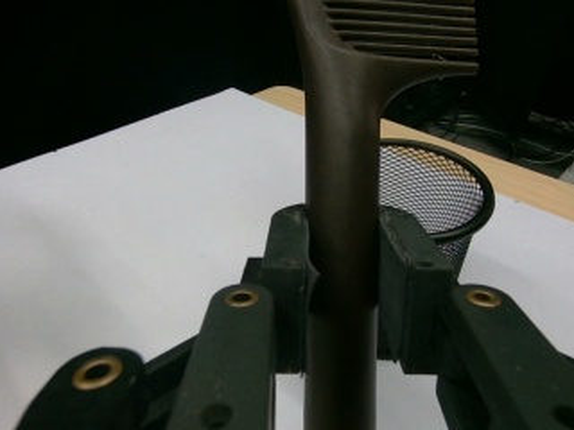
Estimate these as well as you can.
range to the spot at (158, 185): 37.7 centimeters
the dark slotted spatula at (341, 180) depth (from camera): 8.3 centimeters
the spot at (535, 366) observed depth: 5.0 centimeters
